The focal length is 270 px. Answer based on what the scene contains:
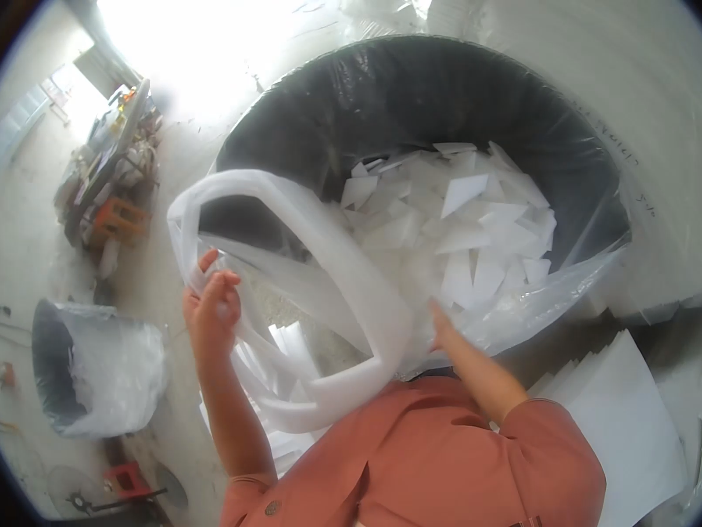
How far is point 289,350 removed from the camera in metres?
1.16

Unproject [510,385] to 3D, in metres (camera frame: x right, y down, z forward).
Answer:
(0.276, 0.215, 0.375)

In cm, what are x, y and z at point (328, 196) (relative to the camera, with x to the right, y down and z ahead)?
(-9.5, -28.2, 110.9)

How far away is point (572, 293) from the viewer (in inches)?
18.85

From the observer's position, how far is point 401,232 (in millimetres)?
941

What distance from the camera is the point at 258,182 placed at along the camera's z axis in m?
0.50

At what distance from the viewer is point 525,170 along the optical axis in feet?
2.47

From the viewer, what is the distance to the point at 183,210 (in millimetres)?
378

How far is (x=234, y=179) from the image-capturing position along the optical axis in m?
0.46

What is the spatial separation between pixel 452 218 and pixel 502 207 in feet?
0.58

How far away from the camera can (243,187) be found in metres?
0.47

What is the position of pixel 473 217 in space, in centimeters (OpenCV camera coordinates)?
(39.1, -14.8, 79.1)

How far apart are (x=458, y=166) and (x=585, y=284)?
614 millimetres

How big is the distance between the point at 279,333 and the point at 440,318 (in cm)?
89.8

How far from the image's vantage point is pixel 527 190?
74.3 centimetres
